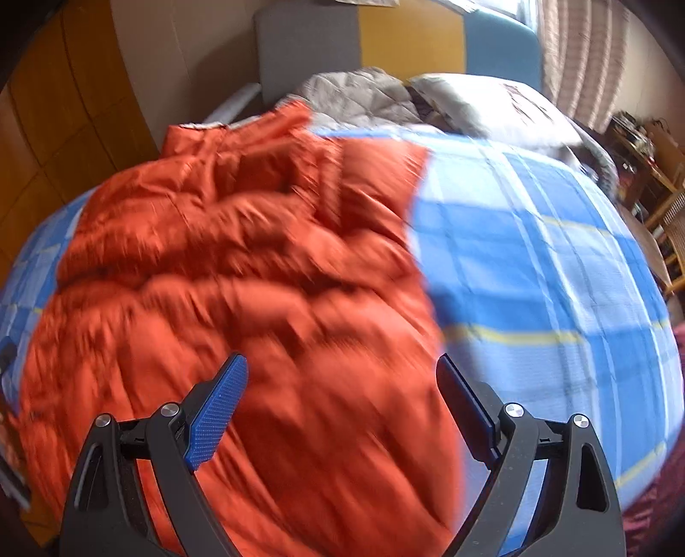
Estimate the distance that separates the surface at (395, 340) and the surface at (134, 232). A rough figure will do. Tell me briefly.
They're about 10 inches apart.
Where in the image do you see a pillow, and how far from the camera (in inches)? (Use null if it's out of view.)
(492, 102), 19 inches
